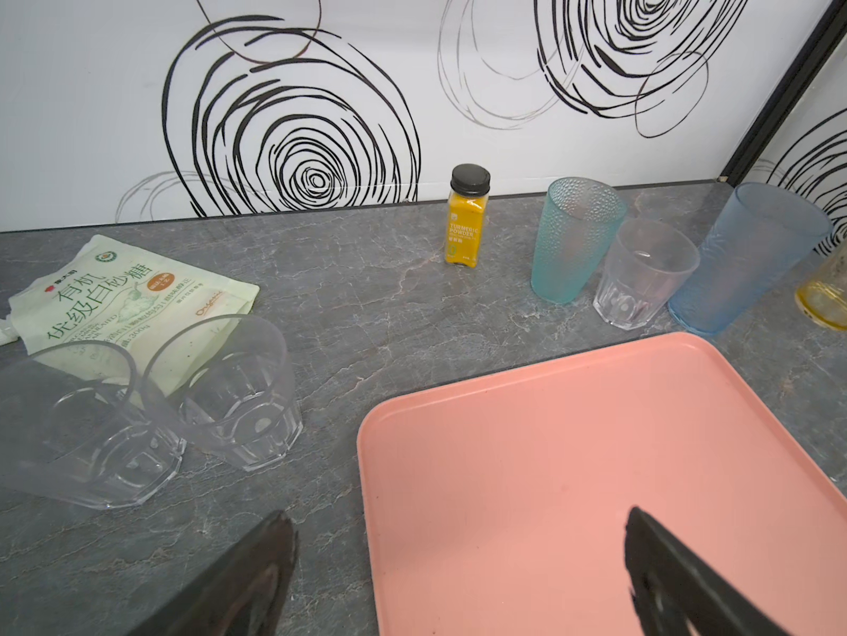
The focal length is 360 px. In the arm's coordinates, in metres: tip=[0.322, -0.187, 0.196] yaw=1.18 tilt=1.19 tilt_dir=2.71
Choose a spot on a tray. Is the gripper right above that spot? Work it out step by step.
Tray: at (511, 465)
Spot straight below the gripper: (428, 609)
Error right in the image: about 0.064 m
Error up in the image: about 0.090 m
Image right, in the arm's axes = (cos(yaw), sin(yaw)) = (cos(1.18), sin(1.18)) = (0.381, 0.925)
Image up, in the arm's axes = (-sin(yaw), cos(yaw)) = (-0.925, 0.381)
Move = error right * image right + error up * image up = 0.064 * (0.381, 0.925) + 0.090 * (-0.925, 0.381) = (-0.059, 0.093) m
Goal = tip + move = (0.322, -0.187) + (-0.059, 0.093) = (0.263, -0.094) m
Distance to move = sqrt((-0.059)^2 + 0.093^2) = 0.110 m
Lined up (within 0.02 m)? 0.110 >= 0.02, so no
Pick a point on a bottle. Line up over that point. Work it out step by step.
Bottle: at (471, 179)
Spot straight below the gripper: (428, 609)
Error right in the image: about 0.024 m
Error up in the image: about 0.330 m
Image right, in the arm's axes = (cos(yaw), sin(yaw)) = (cos(1.18), sin(1.18)) = (0.381, 0.925)
Image up, in the arm's axes = (-sin(yaw), cos(yaw)) = (-0.925, 0.381)
Move = error right * image right + error up * image up = 0.024 * (0.381, 0.925) + 0.330 * (-0.925, 0.381) = (-0.296, 0.148) m
Goal = tip + move = (0.322, -0.187) + (-0.296, 0.148) = (0.026, -0.039) m
Distance to move = sqrt((-0.296)^2 + 0.148^2) = 0.331 m
Already lined up (within 0.02 m)? 0.331 >= 0.02, so no
